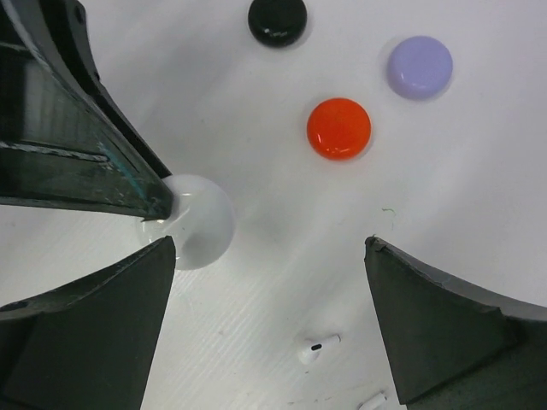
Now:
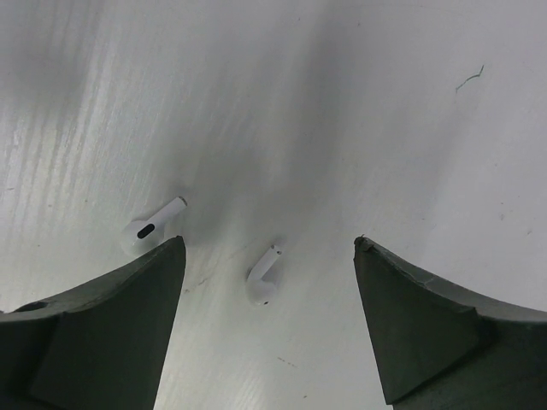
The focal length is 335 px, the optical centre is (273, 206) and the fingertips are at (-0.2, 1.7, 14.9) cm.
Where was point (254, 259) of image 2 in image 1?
[366, 398]
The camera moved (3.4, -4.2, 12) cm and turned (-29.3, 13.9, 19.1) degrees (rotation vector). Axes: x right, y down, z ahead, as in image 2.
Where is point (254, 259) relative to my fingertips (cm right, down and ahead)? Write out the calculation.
Same point in image 1: (366, 398)
Lens distortion: small
Without the rotation = (366, 398) rotated by (29.3, -13.9, -19.1) degrees = (299, 186)
Shift in y = 186 - 259 = -73 px
Pixels from centre = 186 - 206 = -20 px
Depth = (focal length × move down - pixels from centre × move ahead) / shift = (335 × (-4.2) - (-20) × 12) / (-73) = (-1407 - (-240)) / (-73) = -1167 / (-73) = 16.0 cm
Right of the camera = (x - centre x) × depth / focal length = (254 - 273) × 16.0 / 335 = -0.9 cm
Down from the camera = (y - centre y) × depth / focal length = (259 - 206) × 16.0 / 335 = 2.5 cm
Offset = (right, down, depth) - fingertips = (-0.9, 2.5, 16.0) - (-0.2, 1.7, 14.9) = (-0.7, 0.8, 1.1) cm
Would the fingertips close on that exact spot? maybe
